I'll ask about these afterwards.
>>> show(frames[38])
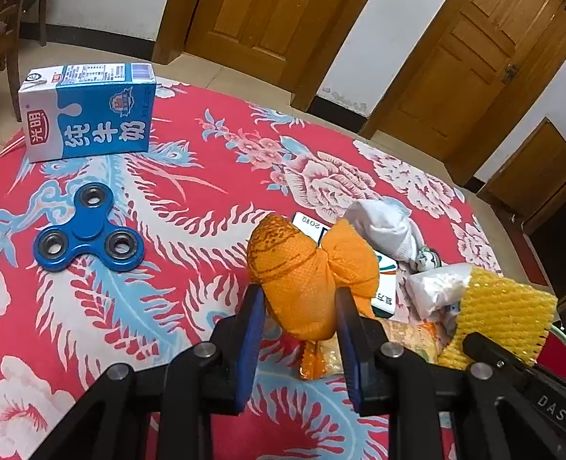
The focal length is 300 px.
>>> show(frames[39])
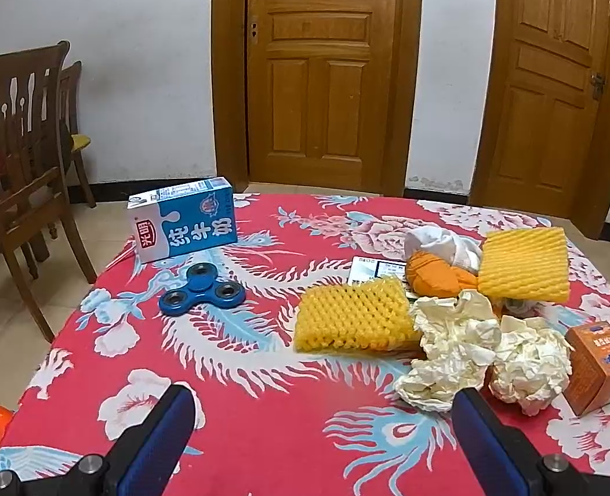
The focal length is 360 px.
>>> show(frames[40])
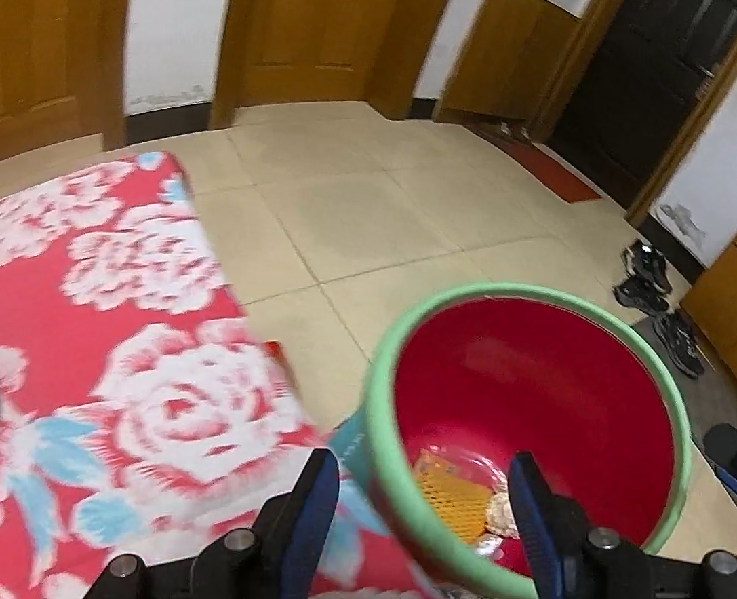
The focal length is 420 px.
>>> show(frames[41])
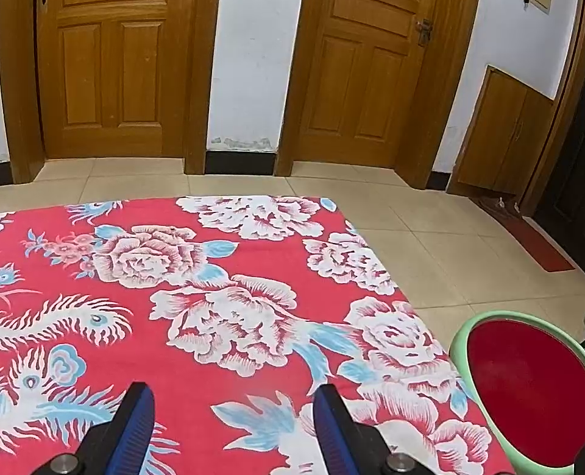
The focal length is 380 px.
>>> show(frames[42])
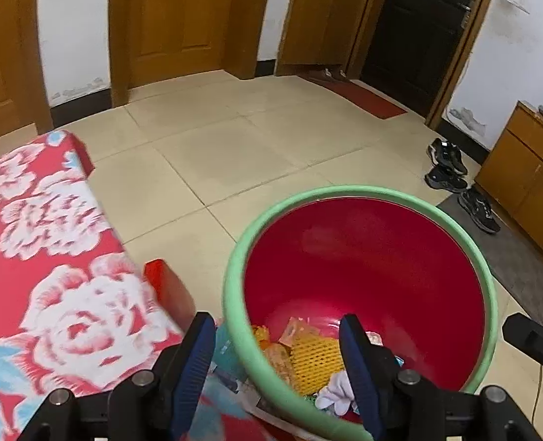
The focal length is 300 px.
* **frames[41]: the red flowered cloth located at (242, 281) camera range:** 0.36 m
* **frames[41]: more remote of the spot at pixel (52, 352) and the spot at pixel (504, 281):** The spot at pixel (504, 281)
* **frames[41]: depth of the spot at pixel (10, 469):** 0.15 m
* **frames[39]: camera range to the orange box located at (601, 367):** 0.16 m
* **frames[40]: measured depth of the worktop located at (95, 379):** 0.17 m
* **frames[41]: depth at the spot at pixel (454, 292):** 1.42 m
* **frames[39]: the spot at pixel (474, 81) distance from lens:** 1.45 m
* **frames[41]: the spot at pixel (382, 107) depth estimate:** 2.14 m
